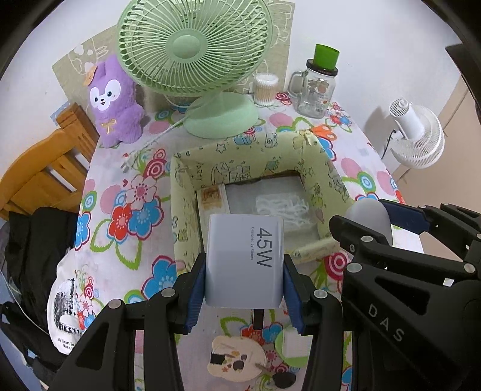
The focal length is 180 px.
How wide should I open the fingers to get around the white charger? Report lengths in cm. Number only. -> 4.3
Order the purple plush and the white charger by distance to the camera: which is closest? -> white charger
